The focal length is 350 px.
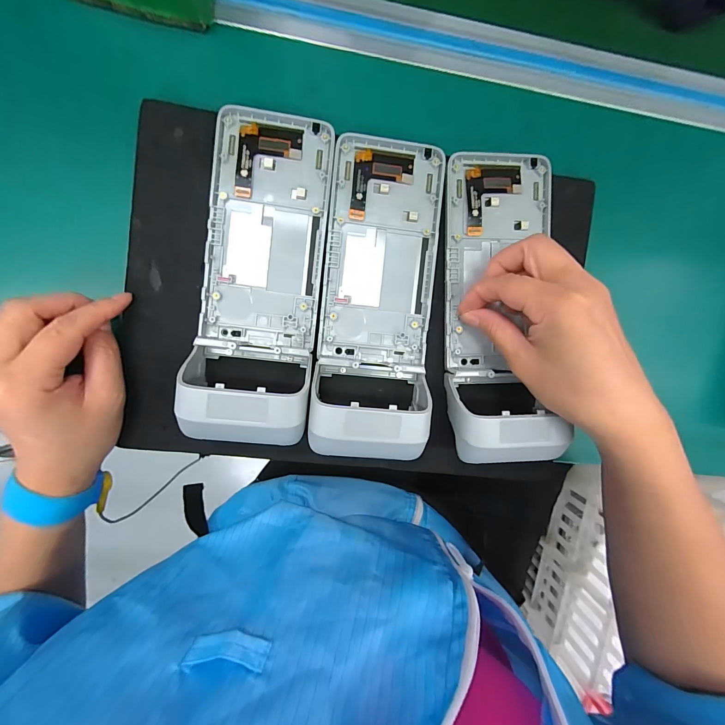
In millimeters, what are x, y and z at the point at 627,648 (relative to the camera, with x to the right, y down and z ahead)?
(202, 218, 266)

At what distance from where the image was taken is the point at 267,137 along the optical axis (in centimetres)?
24.8

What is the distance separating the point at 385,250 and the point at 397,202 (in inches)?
1.38

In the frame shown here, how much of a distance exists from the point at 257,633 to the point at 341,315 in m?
0.20

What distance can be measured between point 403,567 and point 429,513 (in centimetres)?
17.8

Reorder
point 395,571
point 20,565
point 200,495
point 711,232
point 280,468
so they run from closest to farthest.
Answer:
point 395,571 < point 20,565 < point 711,232 < point 200,495 < point 280,468

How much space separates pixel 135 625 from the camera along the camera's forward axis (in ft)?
0.56

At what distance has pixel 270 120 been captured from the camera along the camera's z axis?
249 millimetres

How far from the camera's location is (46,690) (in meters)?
0.14

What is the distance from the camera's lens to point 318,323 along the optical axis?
0.26 meters

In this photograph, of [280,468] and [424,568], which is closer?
[424,568]

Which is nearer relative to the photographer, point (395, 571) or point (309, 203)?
point (395, 571)

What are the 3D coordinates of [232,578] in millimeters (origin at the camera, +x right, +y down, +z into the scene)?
(-78, 129, 207)

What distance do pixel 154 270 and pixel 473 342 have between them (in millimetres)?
246

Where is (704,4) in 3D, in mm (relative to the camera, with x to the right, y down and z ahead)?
(260, -272, 264)

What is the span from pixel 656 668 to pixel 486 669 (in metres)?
0.13

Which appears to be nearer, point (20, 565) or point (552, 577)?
point (20, 565)

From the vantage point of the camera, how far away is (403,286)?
26.7cm

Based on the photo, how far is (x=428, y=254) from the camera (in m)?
0.27

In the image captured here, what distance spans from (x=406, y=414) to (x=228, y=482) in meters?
0.35

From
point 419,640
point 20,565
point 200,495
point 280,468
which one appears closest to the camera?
point 419,640

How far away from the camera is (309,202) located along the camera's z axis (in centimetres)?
25.5

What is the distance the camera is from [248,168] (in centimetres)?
24.6
